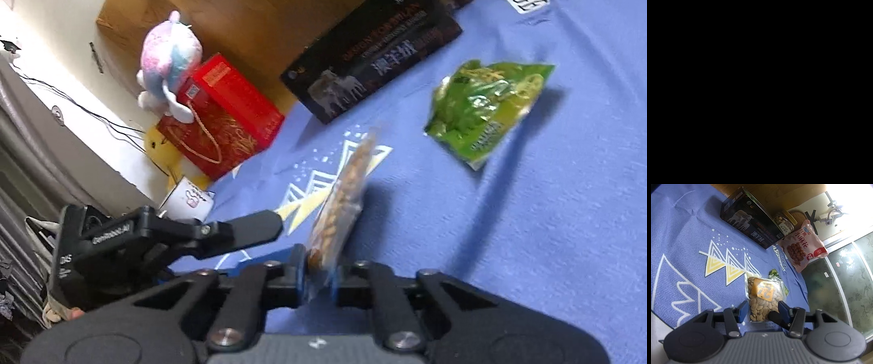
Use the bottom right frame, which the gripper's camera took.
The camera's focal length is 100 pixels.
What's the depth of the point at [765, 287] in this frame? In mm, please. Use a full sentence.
Measured from the camera, the point at [765, 287] is 182 millimetres away.
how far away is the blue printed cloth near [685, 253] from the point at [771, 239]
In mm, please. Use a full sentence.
A string stretched from the point at [771, 239] to the blue printed cloth near [685, 253] would measure 270 millimetres.
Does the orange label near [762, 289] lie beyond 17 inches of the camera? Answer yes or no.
No.
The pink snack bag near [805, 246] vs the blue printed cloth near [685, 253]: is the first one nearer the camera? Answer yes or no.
No.
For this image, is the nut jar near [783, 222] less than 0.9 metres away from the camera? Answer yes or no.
Yes.
